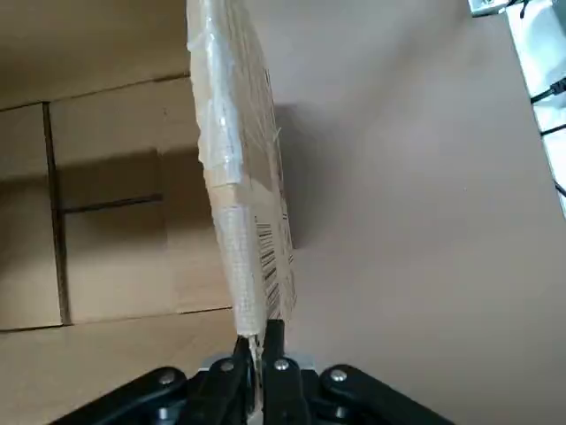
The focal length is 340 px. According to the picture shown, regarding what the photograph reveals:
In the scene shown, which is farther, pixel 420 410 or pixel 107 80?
pixel 107 80

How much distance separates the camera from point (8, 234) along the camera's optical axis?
0.338m

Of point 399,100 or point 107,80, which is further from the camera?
point 399,100

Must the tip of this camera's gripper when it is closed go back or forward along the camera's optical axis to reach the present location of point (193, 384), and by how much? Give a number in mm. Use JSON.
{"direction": "back", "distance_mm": 50}

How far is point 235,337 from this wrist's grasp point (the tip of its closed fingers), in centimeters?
10.4

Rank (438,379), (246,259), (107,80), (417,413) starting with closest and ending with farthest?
1. (417,413)
2. (246,259)
3. (107,80)
4. (438,379)

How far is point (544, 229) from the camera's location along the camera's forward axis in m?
0.366

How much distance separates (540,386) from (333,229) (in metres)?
0.273

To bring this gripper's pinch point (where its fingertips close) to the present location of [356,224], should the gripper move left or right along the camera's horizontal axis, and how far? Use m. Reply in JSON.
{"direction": "right", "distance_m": 0.087}

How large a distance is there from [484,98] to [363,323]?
27.9 centimetres

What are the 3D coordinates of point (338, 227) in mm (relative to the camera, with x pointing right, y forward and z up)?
(58, 370, -14)

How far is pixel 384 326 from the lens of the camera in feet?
1.197

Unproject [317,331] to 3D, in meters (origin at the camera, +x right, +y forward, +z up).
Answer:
(0.035, 0.365, -0.125)

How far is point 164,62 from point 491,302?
40.8cm

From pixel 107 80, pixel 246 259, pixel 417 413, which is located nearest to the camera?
pixel 417 413

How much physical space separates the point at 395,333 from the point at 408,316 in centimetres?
2.2

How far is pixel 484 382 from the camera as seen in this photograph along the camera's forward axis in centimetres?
36.0

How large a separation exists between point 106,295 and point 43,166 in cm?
14.5

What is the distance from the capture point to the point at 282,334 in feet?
0.452

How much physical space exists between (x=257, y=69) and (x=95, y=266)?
0.846ft

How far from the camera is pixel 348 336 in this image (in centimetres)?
36.5

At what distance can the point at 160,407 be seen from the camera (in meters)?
0.096

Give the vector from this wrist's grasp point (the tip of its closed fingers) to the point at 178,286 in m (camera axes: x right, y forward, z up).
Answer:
(-0.092, 0.170, -0.014)

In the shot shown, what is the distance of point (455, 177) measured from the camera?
0.370 m

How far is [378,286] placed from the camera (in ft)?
1.204

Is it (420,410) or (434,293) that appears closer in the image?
(420,410)

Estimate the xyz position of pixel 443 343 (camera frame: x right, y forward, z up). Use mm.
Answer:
(170, 363, -138)
